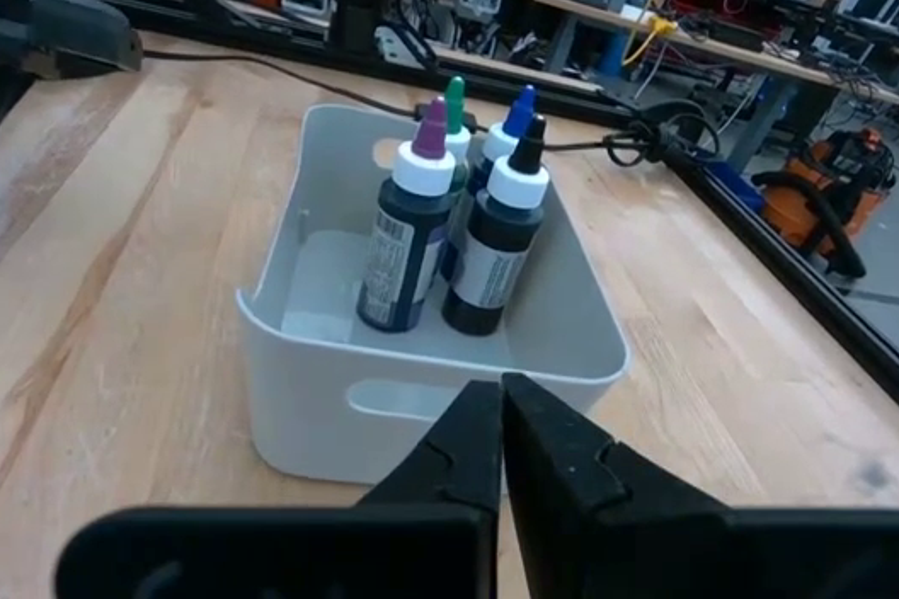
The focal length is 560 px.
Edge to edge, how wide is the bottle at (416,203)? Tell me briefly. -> About 0.032 metres across.
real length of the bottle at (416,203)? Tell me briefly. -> Roughly 0.117 metres.
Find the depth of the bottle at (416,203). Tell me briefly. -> Estimated at 0.249 metres.
